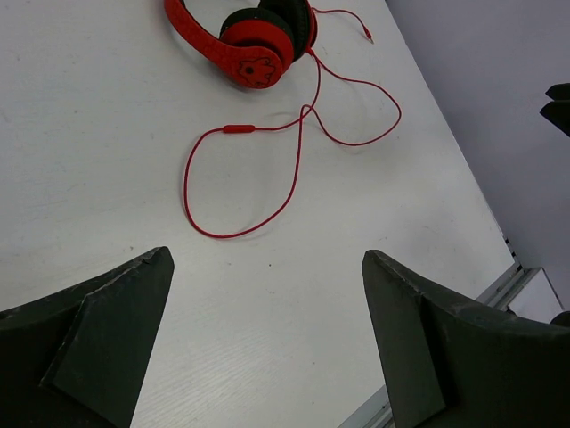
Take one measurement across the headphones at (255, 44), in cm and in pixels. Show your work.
Actual span ≈ 14.3 cm
Edges: (191, 44), (313, 44)
Apparent span = 313 - 191 = 122 px
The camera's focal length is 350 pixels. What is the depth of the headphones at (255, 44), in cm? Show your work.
Distance from the camera = focal length * actual span / apparent span = 350 * 14.3 / 122 = 41.0 cm
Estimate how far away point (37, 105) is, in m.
0.299
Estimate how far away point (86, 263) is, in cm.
28.3
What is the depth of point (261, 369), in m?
0.335
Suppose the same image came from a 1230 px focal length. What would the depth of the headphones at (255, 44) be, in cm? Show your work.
Distance from the camera = focal length * actual span / apparent span = 1230 * 14.3 / 122 = 144.2 cm
